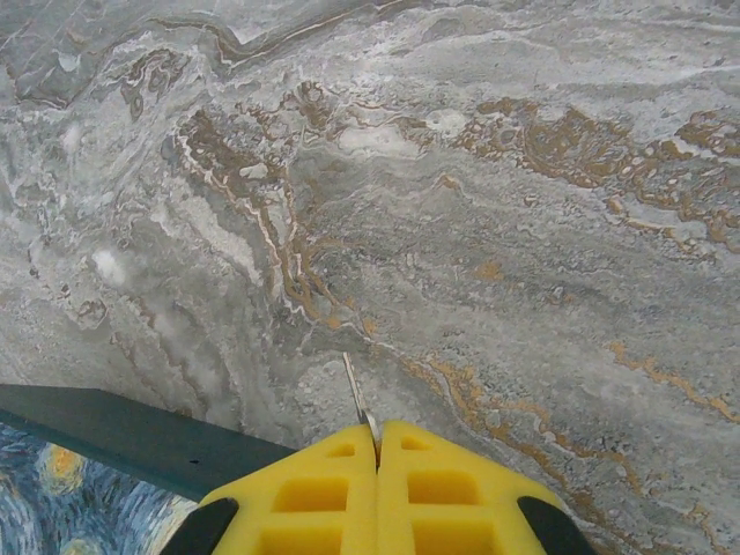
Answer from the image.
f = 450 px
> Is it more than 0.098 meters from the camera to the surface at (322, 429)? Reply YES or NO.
YES
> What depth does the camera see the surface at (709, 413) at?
0.124 meters
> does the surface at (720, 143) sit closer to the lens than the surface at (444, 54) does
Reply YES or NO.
YES
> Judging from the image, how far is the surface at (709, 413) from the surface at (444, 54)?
0.161 meters
